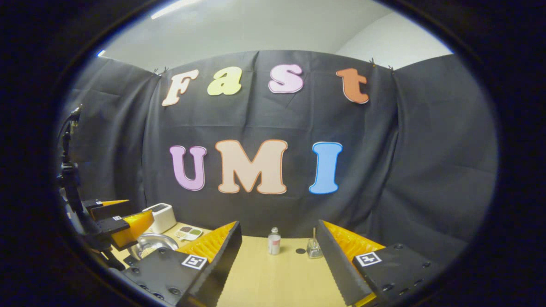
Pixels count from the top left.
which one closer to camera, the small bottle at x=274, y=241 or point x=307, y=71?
the small bottle at x=274, y=241
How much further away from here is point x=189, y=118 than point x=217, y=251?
659 millimeters
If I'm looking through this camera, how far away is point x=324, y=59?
697 millimeters
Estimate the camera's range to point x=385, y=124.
661 millimeters
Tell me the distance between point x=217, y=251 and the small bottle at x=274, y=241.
628 millimeters
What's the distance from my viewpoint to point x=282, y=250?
624 millimeters
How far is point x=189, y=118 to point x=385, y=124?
1137 millimeters
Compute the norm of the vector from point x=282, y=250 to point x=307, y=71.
1131 millimeters
